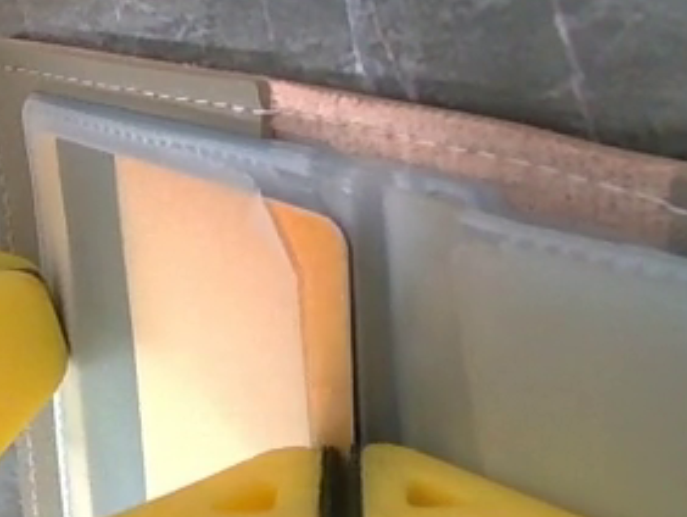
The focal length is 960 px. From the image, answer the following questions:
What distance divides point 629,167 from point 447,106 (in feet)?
0.055

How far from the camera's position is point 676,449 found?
0.080 metres

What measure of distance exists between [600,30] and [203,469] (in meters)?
0.080

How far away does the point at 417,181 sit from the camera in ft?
0.295

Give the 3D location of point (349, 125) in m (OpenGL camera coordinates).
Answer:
(0.001, 0.013, -0.092)

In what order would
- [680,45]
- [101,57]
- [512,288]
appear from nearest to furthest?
1. [680,45]
2. [512,288]
3. [101,57]

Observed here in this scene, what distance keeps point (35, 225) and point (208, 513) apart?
0.075 m

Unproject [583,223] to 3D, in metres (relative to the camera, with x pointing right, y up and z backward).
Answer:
(0.020, 0.003, -0.080)

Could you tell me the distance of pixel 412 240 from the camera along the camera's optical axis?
0.092 m

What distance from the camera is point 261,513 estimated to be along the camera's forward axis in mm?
79

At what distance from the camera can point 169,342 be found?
0.409 feet

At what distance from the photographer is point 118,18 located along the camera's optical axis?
11.0 centimetres

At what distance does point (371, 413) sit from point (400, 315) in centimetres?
1.3

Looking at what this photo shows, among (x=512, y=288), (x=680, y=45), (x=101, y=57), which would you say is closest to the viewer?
(x=680, y=45)

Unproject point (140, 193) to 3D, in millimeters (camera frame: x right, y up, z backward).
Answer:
(-26, 8, -120)

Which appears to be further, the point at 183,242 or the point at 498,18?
the point at 183,242

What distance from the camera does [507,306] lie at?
0.286ft

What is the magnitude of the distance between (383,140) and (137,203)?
0.043 metres

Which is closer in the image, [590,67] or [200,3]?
[590,67]

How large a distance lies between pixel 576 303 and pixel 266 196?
0.121 ft

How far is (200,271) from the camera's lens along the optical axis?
0.379 feet

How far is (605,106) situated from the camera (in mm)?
72

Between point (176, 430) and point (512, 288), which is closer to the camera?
point (512, 288)
